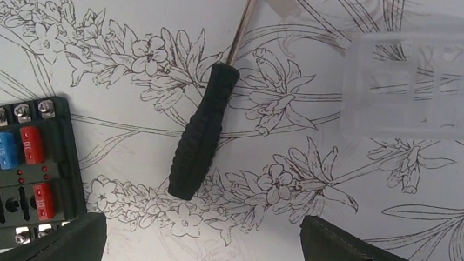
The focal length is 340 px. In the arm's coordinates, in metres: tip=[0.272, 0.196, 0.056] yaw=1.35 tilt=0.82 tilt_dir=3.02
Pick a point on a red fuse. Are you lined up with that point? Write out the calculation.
Red fuse: pixel (42, 191)
Going straight down, the gripper lands at: (207, 206)
Gap right in the image ≈ -0.083 m
Gap up in the image ≈ 0.011 m
Image right, in the arm's axes = (cos(yaw), sin(yaw)) = (cos(1.35), sin(1.35)) = (0.219, 0.976)
Image up, in the arm's axes = (-sin(yaw), cos(yaw)) = (-0.976, 0.219)
Move = gap right × image right + gap up × image up = -0.083 × (0.219, 0.976) + 0.011 × (-0.976, 0.219) = (-0.029, -0.079) m
Target = tip + move = (0.272, 0.196) + (-0.029, -0.079) = (0.243, 0.117) m
Distance to move = √((-0.029)² + (-0.079)²) = 0.084 m
Lined up (within 0.02 m)? 0.084 ≥ 0.02, so no
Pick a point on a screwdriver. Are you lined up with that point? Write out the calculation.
Screwdriver: pixel (198, 143)
Going straight down, the gripper lands at: (207, 206)
Gap right in the image ≈ -0.003 m
Gap up in the image ≈ 0.035 m
Image right, in the arm's axes = (cos(yaw), sin(yaw)) = (cos(1.35), sin(1.35)) = (0.219, 0.976)
Image up, in the arm's axes = (-sin(yaw), cos(yaw)) = (-0.976, 0.219)
Move = gap right × image right + gap up × image up = -0.003 × (0.219, 0.976) + 0.035 × (-0.976, 0.219) = (-0.035, 0.005) m
Target = tip + move = (0.272, 0.196) + (-0.035, 0.005) = (0.237, 0.201) m
Distance to move = √((-0.035)² + 0.005²) = 0.035 m
Lined up (within 0.02 m)? 0.035 ≥ 0.02, so no
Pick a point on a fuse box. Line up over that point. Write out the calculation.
Fuse box: pixel (23, 181)
Going straight down, the gripper lands at: (207, 206)
Gap right in the image ≈ -0.101 m
Gap up in the image ≈ 0.015 m
Image right, in the arm's axes = (cos(yaw), sin(yaw)) = (cos(1.35), sin(1.35)) = (0.219, 0.976)
Image up, in the arm's axes = (-sin(yaw), cos(yaw)) = (-0.976, 0.219)
Move = gap right × image right + gap up × image up = -0.101 × (0.219, 0.976) + 0.015 × (-0.976, 0.219) = (-0.037, -0.095) m
Target = tip + move = (0.272, 0.196) + (-0.037, -0.095) = (0.235, 0.101) m
Distance to move = √((-0.037)² + (-0.095)²) = 0.102 m
Lined up before the move (within 0.02 m)? 0.102 ≥ 0.02, so no
